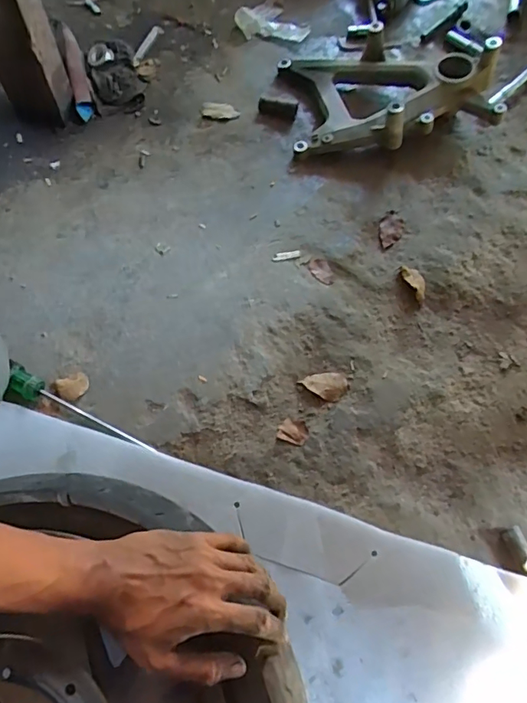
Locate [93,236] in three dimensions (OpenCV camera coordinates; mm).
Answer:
(-250, -170, 724)

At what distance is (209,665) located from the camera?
0.38 metres

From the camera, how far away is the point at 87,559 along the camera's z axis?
1.273ft

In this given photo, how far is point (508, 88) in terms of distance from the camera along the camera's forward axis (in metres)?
0.86

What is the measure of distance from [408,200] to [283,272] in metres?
0.24

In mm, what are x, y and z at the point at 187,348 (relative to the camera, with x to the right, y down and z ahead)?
(-101, -4, 647)

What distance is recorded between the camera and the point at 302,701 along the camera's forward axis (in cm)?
41.2

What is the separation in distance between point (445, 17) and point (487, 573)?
94.2cm

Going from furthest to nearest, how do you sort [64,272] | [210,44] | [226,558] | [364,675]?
1. [210,44]
2. [64,272]
3. [364,675]
4. [226,558]

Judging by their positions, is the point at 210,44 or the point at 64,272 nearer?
the point at 64,272

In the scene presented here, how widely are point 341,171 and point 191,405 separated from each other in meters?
0.45

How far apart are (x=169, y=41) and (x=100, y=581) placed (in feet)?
2.99

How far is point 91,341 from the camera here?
2.143 feet

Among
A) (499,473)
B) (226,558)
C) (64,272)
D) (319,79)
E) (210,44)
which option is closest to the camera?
(226,558)

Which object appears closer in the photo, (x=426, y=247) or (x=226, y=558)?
(x=226, y=558)

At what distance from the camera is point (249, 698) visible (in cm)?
39.0

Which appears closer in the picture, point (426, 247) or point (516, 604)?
point (516, 604)

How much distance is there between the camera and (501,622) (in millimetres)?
510

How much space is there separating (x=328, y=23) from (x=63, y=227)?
0.62 m

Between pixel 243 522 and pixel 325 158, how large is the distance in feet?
1.83

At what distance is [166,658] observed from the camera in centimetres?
37.3

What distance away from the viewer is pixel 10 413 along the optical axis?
0.59 metres

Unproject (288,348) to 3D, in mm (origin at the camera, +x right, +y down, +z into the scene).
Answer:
(33, -5, 659)
